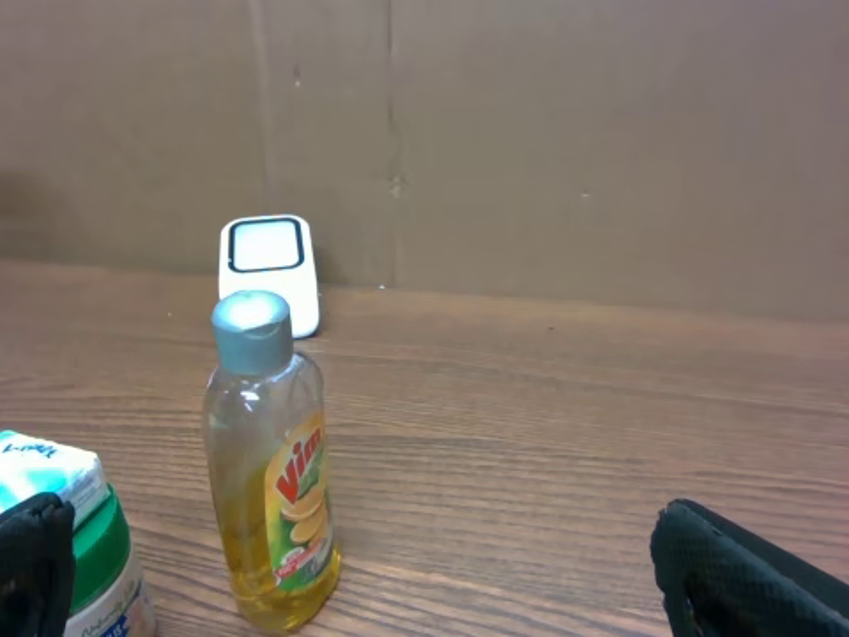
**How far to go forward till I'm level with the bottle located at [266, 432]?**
12.1 centimeters.

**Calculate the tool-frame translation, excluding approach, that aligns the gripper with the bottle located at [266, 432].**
Left: 4.7 centimeters, then down: 6.9 centimeters.

